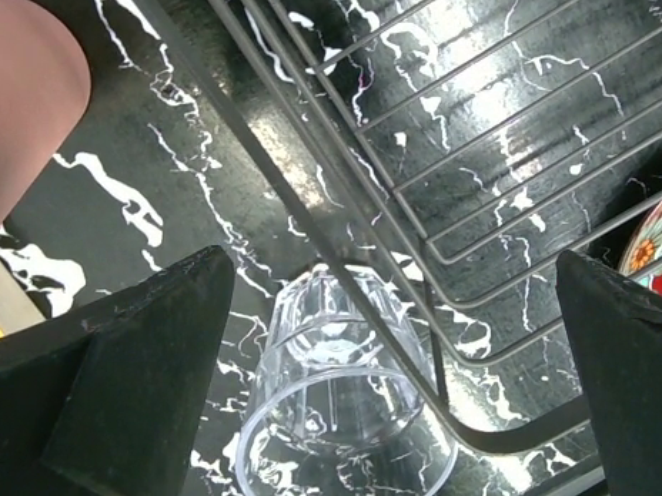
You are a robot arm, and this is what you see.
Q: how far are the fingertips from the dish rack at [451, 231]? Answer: I estimate 134 mm.
